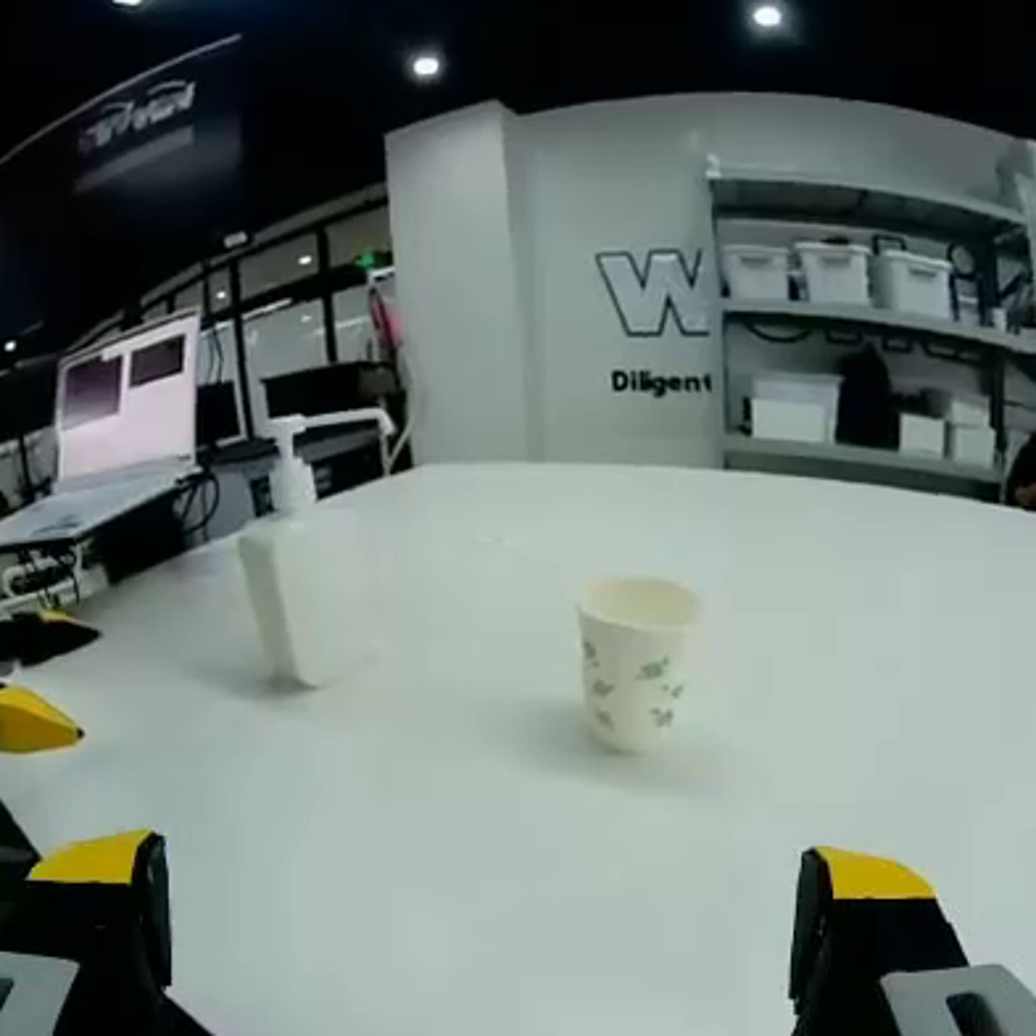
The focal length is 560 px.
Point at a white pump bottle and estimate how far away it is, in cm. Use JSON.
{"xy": [307, 578], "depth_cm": 37.9}
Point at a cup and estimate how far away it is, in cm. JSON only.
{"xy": [639, 676], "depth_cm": 26.6}
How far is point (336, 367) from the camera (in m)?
3.120
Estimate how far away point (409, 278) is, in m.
2.833
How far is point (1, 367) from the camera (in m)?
2.111
